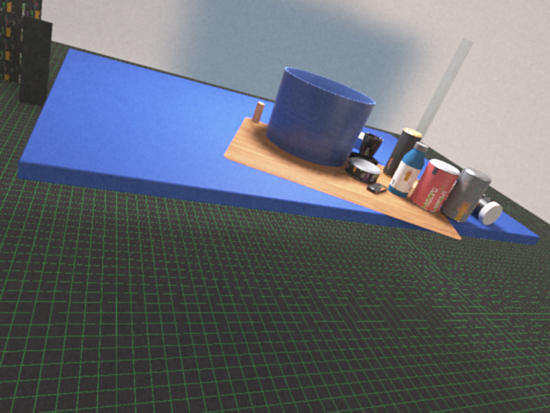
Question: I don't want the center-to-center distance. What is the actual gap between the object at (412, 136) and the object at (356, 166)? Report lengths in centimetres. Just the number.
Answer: 8.2

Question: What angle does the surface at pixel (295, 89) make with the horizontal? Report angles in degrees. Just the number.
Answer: 88

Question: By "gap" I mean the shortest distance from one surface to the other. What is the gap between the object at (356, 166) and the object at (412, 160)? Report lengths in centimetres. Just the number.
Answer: 3.3

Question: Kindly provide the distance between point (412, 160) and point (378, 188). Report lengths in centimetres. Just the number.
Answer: 10.0

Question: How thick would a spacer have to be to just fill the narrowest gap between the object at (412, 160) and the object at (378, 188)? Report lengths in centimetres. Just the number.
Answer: 1.0

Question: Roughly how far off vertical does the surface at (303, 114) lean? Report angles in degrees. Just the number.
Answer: 2

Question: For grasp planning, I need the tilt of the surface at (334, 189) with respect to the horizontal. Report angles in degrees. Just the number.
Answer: 0

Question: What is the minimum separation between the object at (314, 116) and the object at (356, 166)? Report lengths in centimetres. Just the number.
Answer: 1.3

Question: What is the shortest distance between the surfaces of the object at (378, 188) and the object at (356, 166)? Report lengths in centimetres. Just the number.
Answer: 0.7

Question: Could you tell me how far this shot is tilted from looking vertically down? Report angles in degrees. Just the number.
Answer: 65

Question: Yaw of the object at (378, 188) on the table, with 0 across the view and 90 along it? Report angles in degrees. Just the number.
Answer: 51

